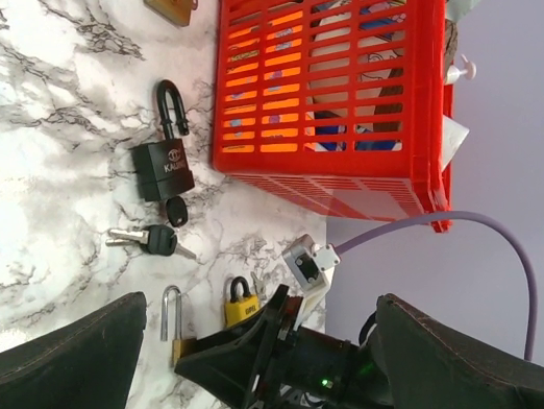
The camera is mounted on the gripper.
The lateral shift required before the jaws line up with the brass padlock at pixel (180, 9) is 0.083 metres to the left.
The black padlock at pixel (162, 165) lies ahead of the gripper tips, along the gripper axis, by 0.195 metres.
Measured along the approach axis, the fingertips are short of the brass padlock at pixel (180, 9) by 0.331 metres.
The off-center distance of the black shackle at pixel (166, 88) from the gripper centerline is 0.095 metres to the left.
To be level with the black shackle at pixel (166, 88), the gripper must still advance 0.271 metres.
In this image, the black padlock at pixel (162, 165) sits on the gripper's left.
